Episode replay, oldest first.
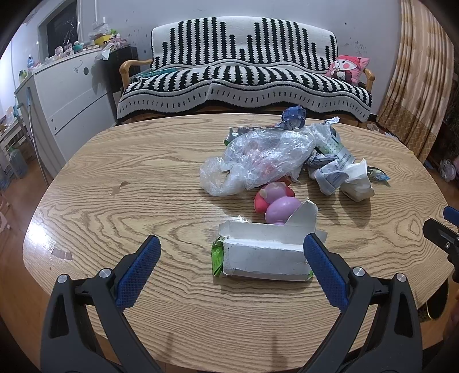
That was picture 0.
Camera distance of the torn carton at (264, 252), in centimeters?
16.1 centimeters
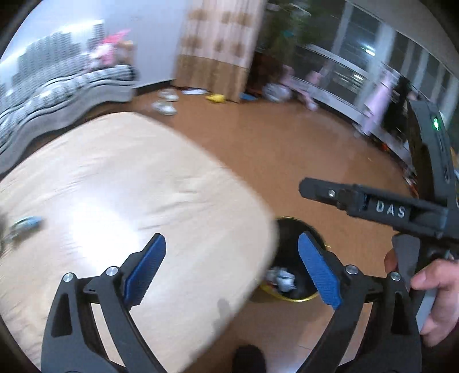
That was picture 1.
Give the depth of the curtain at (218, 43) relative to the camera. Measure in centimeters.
138.7 centimeters
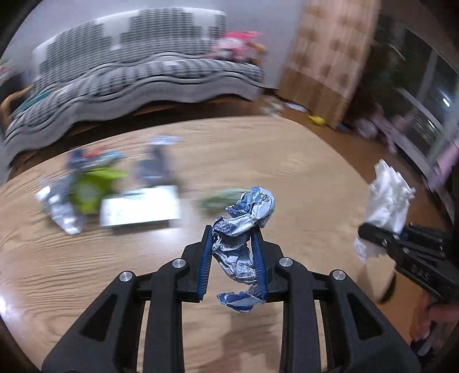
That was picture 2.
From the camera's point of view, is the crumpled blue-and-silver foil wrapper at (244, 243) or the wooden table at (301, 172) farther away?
The wooden table
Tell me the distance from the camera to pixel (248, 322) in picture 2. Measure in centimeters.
15.4 centimeters
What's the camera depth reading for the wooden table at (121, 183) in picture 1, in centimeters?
23.1 centimeters
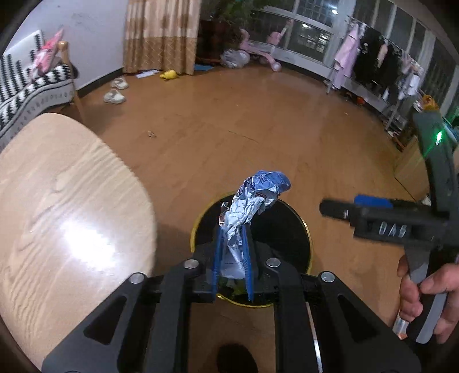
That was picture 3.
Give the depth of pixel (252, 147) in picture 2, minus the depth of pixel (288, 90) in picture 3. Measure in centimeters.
-119.8 centimeters
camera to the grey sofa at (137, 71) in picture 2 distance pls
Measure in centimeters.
64.5 centimeters
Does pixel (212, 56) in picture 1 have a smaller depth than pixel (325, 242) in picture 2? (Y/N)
N
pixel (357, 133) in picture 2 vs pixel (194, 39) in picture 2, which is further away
Pixel (357, 133) in picture 2
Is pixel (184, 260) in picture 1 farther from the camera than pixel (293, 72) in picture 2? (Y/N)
N
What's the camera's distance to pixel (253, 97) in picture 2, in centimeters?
99.6 centimeters
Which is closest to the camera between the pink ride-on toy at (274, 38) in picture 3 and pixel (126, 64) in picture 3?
Pixel (126, 64) in picture 3
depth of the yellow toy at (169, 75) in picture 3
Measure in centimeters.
132.8 centimeters
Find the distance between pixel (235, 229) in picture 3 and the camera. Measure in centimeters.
12.5 centimeters
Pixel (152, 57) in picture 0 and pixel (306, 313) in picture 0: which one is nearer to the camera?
Pixel (306, 313) in picture 0
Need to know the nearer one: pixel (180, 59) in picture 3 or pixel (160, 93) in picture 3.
Pixel (160, 93) in picture 3
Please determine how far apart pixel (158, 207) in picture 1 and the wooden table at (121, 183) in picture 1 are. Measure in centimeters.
7.8 centimeters
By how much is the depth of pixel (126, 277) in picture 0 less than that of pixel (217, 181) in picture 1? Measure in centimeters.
20.7 centimeters
